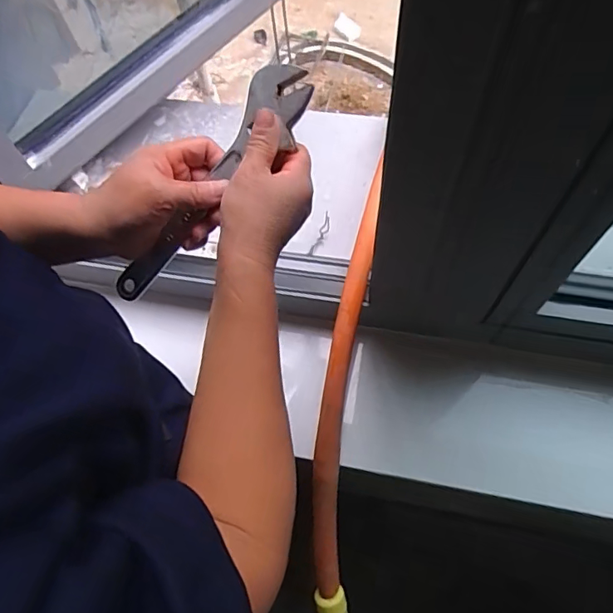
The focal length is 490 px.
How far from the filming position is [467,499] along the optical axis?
124.8 cm

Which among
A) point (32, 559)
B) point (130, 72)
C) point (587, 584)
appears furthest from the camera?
point (587, 584)

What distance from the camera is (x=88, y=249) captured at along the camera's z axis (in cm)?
39.6

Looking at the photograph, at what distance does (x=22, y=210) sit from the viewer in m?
0.38

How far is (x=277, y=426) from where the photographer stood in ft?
1.12

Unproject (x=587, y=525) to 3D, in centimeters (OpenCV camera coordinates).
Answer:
(73.1, 56.9, 128.1)

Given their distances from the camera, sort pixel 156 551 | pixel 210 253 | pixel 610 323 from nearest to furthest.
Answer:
pixel 156 551 → pixel 610 323 → pixel 210 253

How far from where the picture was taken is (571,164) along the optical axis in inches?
13.90

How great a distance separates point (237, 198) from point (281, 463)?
18.7 centimetres

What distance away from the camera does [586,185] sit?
1.173 feet

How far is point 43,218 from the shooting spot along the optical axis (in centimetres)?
38.0

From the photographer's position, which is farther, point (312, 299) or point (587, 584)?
point (587, 584)

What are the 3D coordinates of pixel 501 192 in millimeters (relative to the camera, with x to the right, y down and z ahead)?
(158, -92, 399)

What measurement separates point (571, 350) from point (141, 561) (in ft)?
1.82

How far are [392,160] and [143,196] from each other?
198 mm

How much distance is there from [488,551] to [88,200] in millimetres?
1360

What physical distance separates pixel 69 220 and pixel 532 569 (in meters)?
1.41

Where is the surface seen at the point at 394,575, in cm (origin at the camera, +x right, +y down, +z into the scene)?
(24.4, 74.8, 137.1)

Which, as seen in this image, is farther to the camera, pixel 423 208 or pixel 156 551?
pixel 423 208

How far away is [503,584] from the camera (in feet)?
4.25

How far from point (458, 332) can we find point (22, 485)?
0.53 m

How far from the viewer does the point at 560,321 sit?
53.9 centimetres

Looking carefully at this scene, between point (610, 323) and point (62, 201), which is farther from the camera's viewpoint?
point (610, 323)
